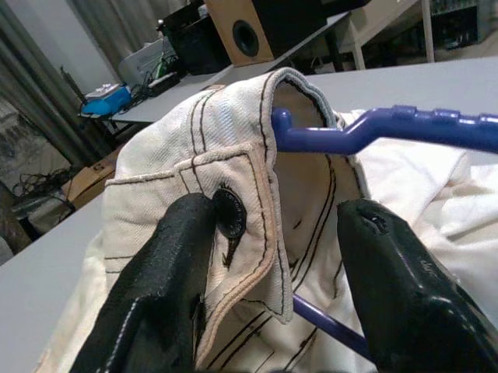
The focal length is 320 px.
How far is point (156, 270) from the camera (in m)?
0.063
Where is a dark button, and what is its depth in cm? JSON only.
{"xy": [230, 212], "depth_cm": 9.6}
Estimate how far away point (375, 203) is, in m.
0.090
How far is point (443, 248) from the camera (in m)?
0.197
